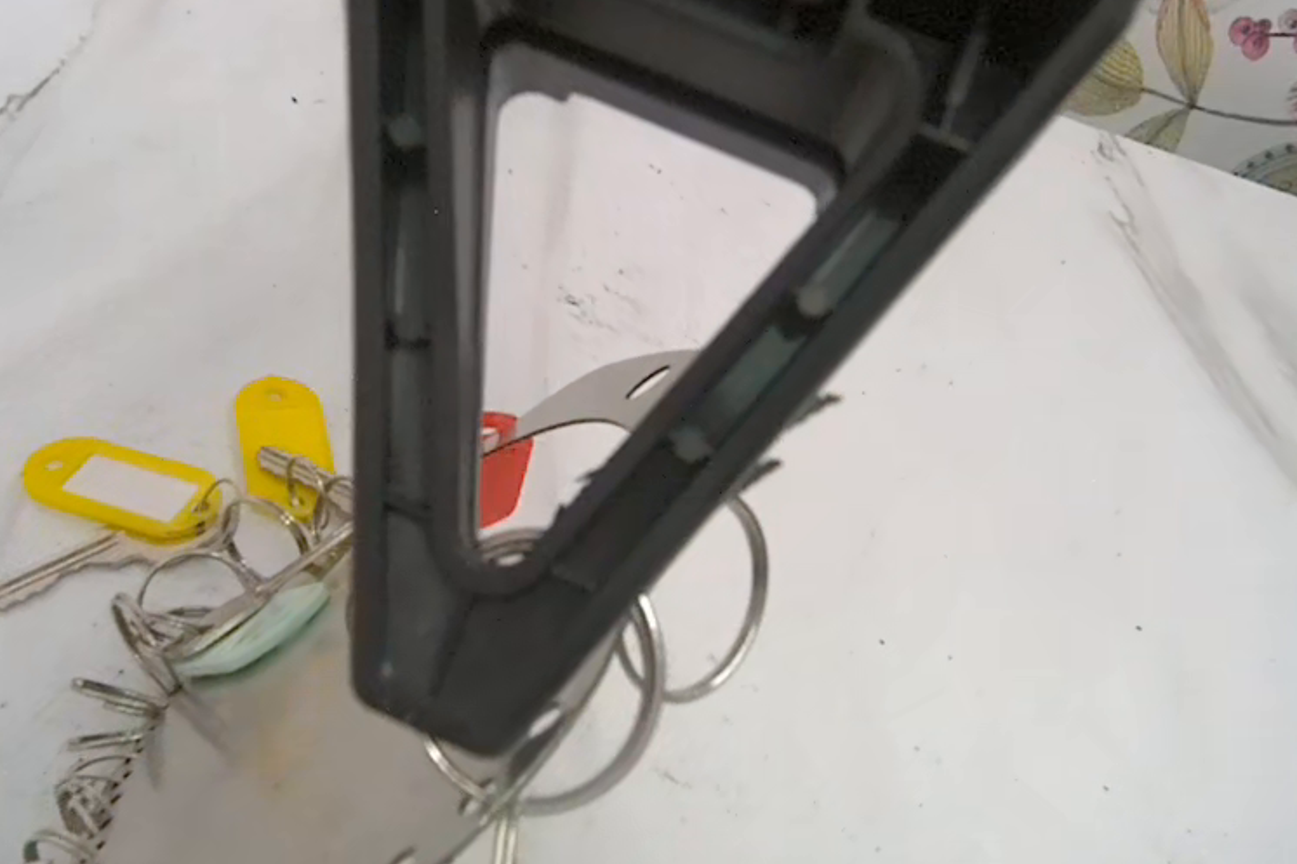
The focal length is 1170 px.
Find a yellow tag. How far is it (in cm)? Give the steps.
Position in the image: (87, 475)
Edge pixels: (27, 461), (210, 516)
Size in pixels = √((210 − 27)² + (516 − 461)²) = 191 px
Physical size ≈ 4.7 cm
Depth = focal length × physical size ÷ size in pixels = 1170 × 4.7 ÷ 191 = 28.8 cm
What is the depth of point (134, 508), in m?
0.279
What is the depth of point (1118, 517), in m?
0.332
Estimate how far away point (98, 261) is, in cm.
34.6
